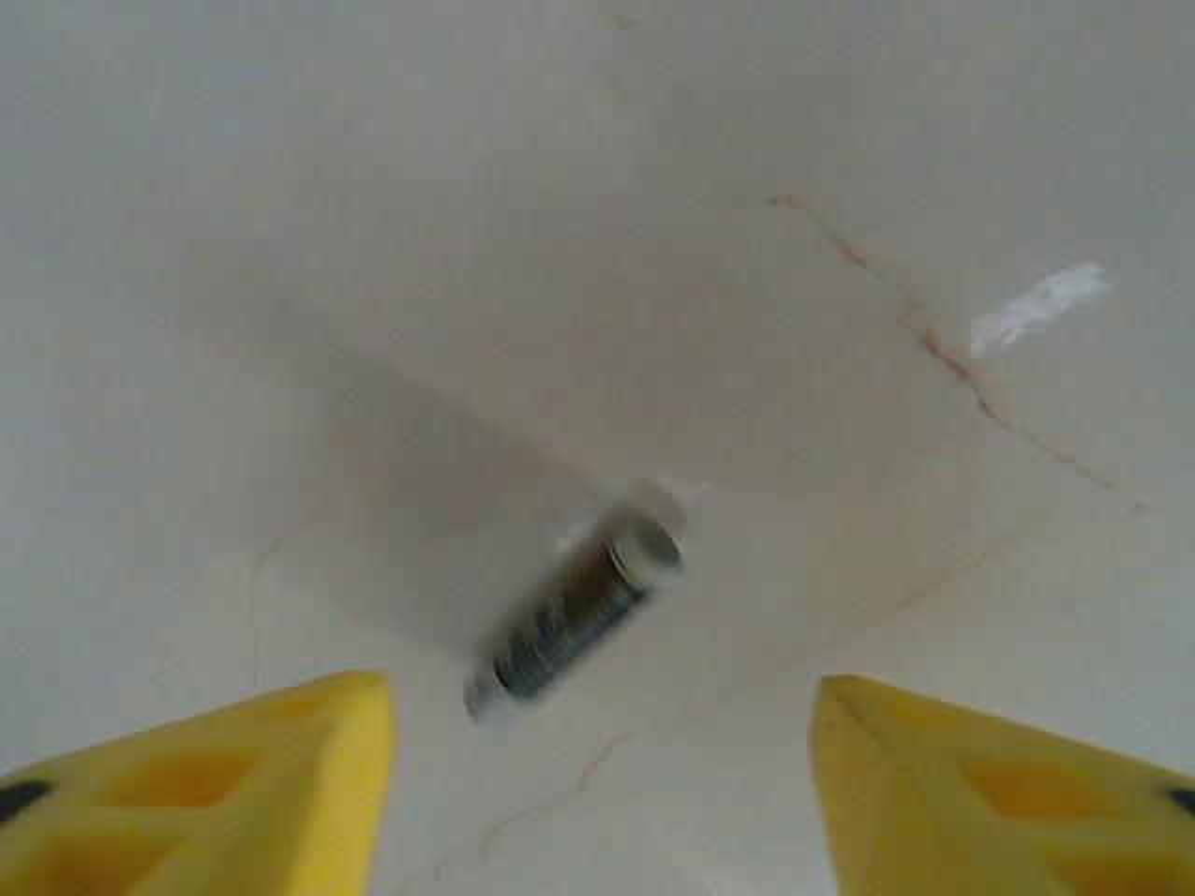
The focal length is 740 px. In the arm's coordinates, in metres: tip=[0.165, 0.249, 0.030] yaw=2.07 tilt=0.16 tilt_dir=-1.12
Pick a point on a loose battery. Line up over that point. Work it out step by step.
Loose battery: pixel (576, 620)
Going straight down, the gripper lands at: (619, 638)
Offset right in the image ≈ -0.006 m
Offset up in the image ≈ 0.002 m
Image right, in the arm's axes = (cos(yaw), sin(yaw)) = (cos(2.07), sin(2.07)) = (-0.479, 0.878)
Image up, in the arm's axes = (-sin(yaw), cos(yaw)) = (-0.878, -0.479)
Move = offset right · image right + offset up · image up = -0.006 · (-0.479, 0.878) + 0.002 · (-0.878, -0.479) = (0.001, -0.006) m
New position = tip + move = (0.165, 0.249) + (0.001, -0.006) = (0.166, 0.243) m
Distance to move = √(0.001² + (-0.006)²) = 0.006 m
Lined up already (within 0.02 m)? 0.006 < 0.02, so yes
